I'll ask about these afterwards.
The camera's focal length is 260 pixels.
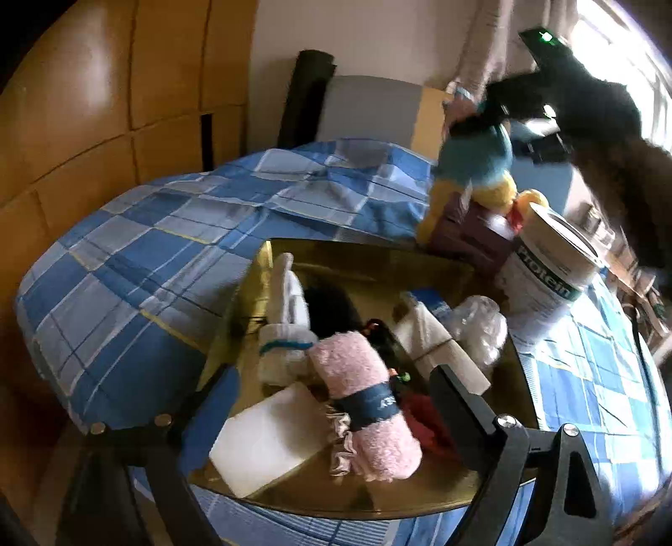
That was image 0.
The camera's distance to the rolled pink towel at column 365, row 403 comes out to 16.6 centimeters.
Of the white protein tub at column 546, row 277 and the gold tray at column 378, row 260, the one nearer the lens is the white protein tub.
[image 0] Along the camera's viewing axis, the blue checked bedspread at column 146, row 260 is 32.3 centimeters out.
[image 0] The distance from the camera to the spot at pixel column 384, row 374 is 18.4 centimeters.
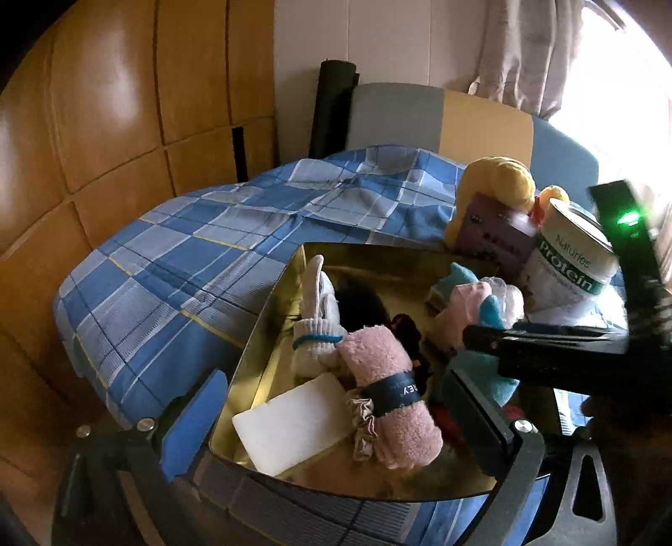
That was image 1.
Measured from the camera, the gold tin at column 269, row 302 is 25.1 centimeters away.
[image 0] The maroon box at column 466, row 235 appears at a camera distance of 28.6 centimeters.
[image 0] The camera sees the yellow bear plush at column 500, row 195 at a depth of 24.7 centimeters.
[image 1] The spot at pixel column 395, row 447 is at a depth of 15.8 centimeters.
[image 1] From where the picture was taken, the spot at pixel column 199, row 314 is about 30.1 centimeters away.
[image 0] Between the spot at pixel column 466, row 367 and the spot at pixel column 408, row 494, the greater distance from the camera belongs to the spot at pixel column 466, row 367.
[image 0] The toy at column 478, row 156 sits 17.2 centimeters from the camera.
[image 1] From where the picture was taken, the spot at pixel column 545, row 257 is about 22.2 centimeters away.
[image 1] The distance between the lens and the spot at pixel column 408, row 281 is 34.1 centimeters.
